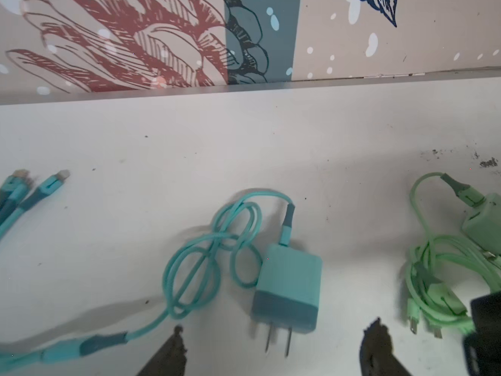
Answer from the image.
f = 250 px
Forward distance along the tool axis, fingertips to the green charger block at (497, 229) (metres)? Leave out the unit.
0.113
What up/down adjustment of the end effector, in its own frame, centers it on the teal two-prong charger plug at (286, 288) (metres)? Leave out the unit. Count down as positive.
0.033
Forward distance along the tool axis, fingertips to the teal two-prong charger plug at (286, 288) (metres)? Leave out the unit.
0.061
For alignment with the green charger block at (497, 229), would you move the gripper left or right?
right
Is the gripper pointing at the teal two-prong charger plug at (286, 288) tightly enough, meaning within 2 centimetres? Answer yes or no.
No
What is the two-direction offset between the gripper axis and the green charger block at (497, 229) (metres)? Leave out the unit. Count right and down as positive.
(0.189, 0.027)
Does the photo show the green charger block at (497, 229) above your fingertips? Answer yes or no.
Yes
